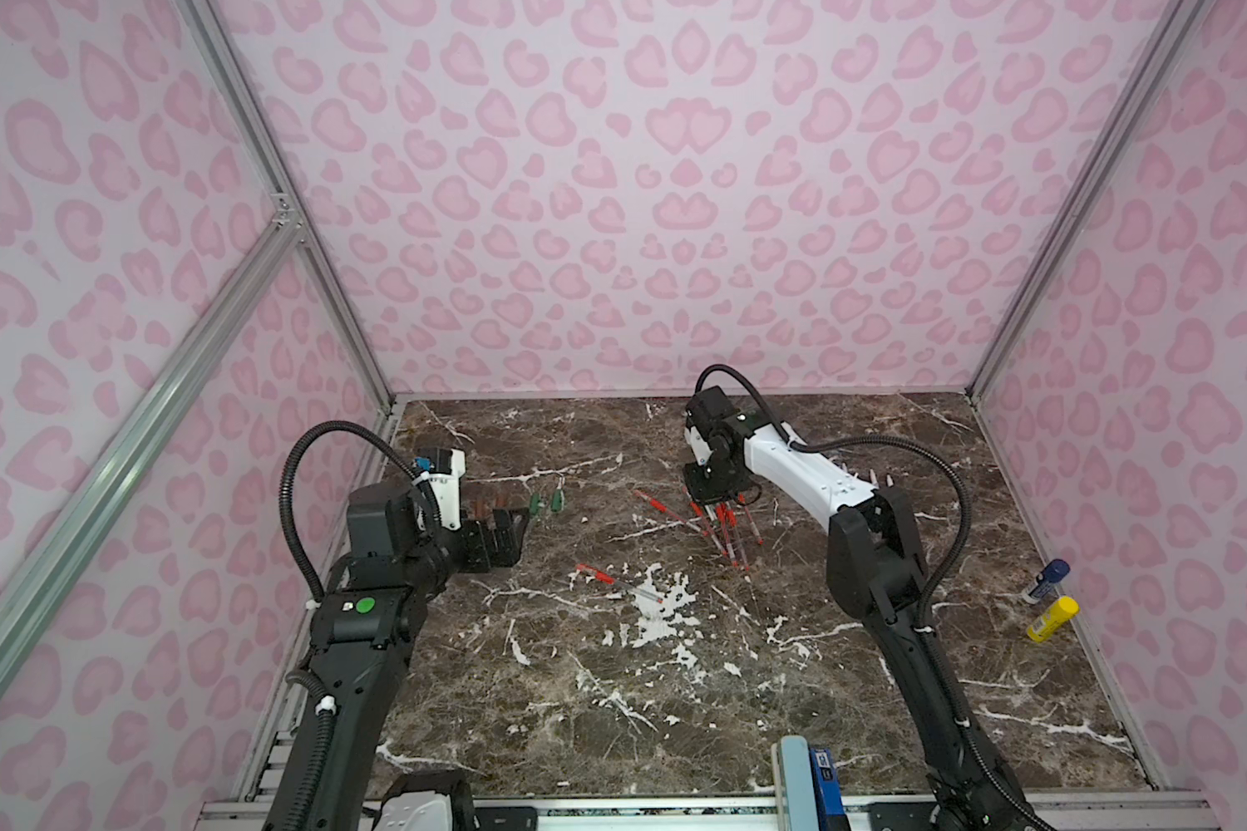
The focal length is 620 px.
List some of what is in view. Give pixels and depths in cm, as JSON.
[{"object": "aluminium frame diagonal bar", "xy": [263, 264], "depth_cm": 85.4}, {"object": "red pen lying alone", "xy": [583, 567], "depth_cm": 99.0}]
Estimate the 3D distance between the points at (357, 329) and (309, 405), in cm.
17.7
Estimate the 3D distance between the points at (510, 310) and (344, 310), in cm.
28.1
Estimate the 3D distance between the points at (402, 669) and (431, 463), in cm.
22.3
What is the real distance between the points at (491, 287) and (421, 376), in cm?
27.4
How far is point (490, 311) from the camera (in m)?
1.12
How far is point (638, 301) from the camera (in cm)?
110.7
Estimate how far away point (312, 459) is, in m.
1.05
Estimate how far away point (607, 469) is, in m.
1.12
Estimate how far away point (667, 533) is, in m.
1.03
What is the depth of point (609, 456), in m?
1.14
